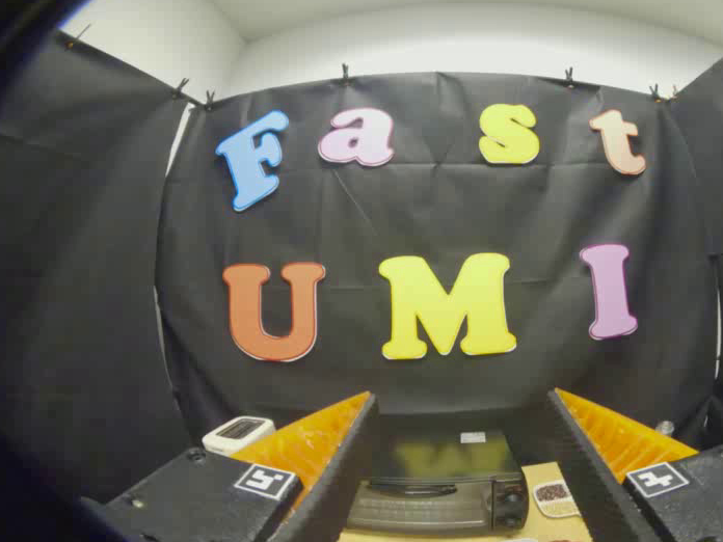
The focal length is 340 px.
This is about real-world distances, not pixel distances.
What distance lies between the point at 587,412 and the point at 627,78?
1.61 m

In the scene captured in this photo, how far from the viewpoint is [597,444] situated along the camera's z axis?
0.245ft

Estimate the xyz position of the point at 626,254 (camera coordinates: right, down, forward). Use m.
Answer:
(0.704, -0.050, 0.692)

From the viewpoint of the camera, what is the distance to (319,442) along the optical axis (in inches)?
4.19

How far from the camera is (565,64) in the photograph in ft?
3.05

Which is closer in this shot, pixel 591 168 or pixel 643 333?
pixel 643 333

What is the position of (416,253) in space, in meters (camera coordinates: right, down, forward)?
(0.139, -0.050, 0.848)

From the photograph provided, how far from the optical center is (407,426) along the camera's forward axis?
0.66 m

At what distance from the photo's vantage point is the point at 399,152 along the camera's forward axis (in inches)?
35.26

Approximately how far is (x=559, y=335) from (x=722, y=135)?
948 millimetres

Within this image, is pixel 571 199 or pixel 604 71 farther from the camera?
pixel 604 71

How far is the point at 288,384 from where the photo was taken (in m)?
0.84

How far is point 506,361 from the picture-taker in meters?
0.74

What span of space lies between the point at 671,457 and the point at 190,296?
106.3cm

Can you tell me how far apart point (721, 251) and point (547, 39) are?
130.8cm

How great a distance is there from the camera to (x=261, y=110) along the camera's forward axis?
100.2 cm

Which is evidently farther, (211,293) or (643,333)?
(211,293)
